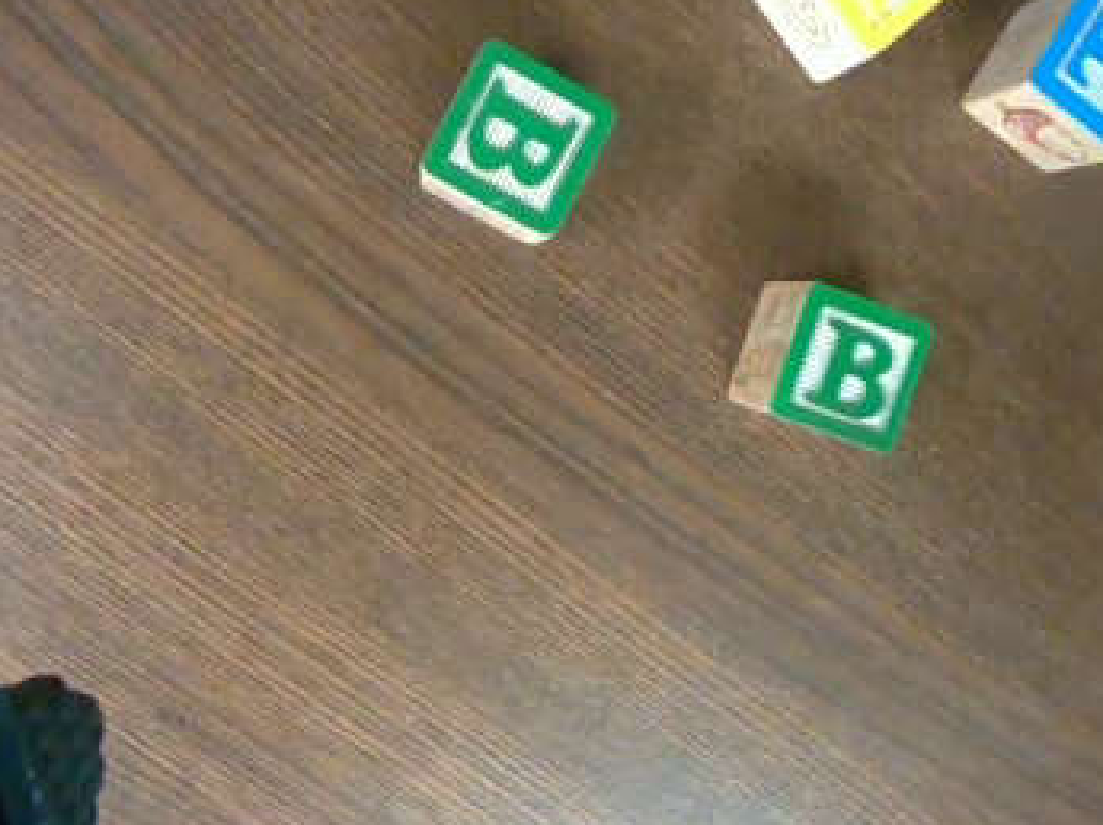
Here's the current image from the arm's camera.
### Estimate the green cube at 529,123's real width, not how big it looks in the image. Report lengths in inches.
about 1.1 in

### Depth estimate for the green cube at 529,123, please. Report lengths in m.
about 0.207 m

